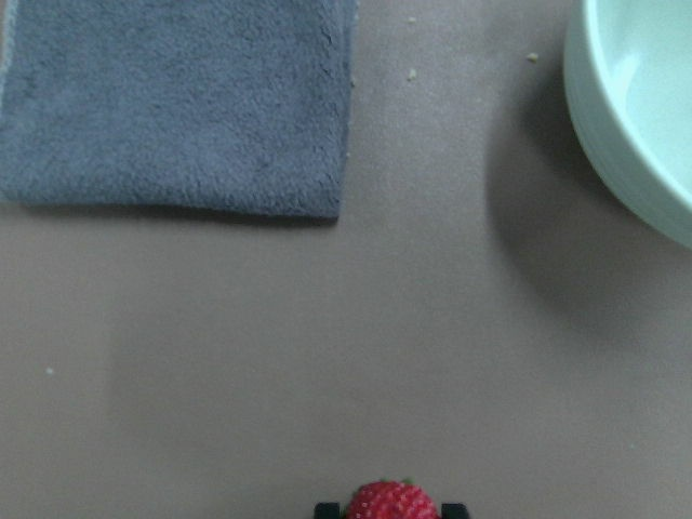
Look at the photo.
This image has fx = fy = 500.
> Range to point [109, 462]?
about 166mm
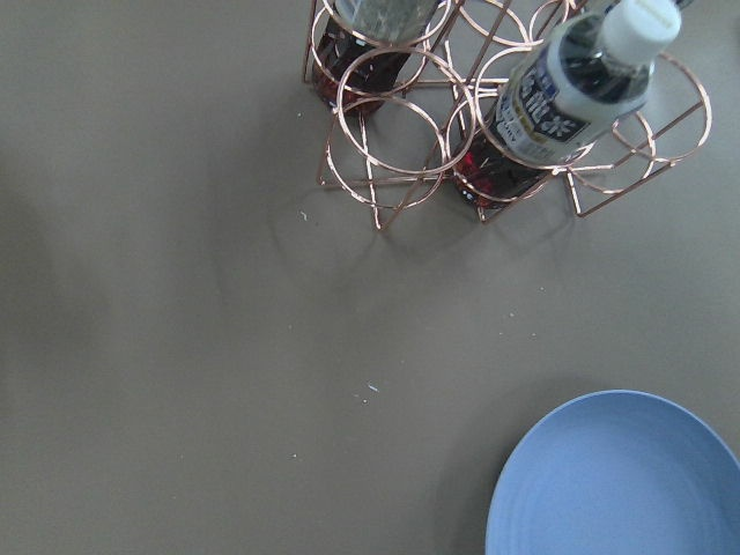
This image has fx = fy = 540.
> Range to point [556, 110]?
about 295mm
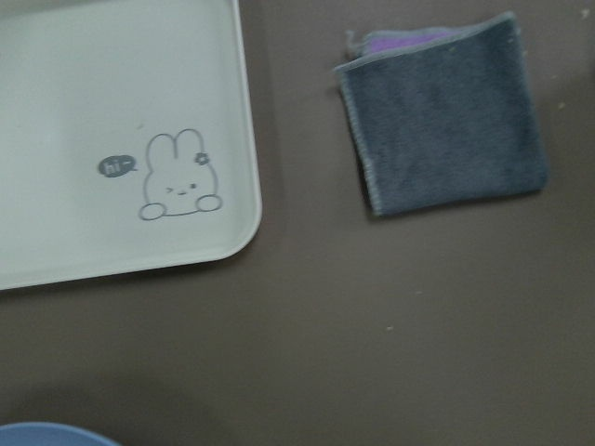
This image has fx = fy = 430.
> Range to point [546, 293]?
about 292mm
